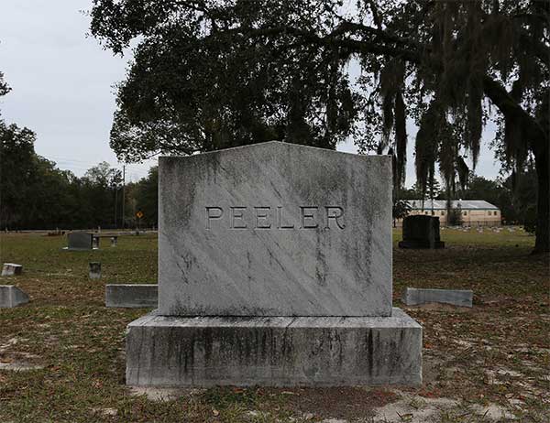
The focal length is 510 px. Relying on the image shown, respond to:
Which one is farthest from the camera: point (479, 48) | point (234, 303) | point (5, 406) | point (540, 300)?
point (479, 48)

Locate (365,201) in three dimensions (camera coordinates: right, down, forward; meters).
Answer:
(0.71, -0.08, 3.98)

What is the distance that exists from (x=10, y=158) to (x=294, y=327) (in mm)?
26509

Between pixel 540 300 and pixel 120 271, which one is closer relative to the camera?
pixel 540 300

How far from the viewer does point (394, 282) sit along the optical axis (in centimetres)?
992

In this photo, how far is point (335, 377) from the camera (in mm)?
3664

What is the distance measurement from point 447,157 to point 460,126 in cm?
82

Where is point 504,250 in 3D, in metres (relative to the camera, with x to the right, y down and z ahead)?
(8.55, 1.45, 19.00)

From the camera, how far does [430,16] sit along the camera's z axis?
39.1 feet

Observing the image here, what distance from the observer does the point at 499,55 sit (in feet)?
34.6

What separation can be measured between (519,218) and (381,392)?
75.0 meters

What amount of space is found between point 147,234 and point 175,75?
3292 cm

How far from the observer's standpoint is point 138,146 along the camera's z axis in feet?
98.3

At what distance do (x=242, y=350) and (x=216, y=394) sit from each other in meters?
0.36

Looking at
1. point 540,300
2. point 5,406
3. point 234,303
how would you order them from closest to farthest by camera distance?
point 5,406
point 234,303
point 540,300

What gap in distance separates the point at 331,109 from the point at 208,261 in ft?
33.6

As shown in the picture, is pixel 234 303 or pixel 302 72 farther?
pixel 302 72

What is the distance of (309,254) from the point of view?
3998mm

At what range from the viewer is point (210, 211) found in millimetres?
4027

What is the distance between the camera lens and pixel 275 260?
13.1 feet

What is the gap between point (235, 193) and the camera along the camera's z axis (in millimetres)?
4020

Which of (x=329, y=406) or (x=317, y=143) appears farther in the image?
(x=317, y=143)

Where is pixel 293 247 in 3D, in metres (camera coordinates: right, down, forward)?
(0.15, 0.28, 4.01)
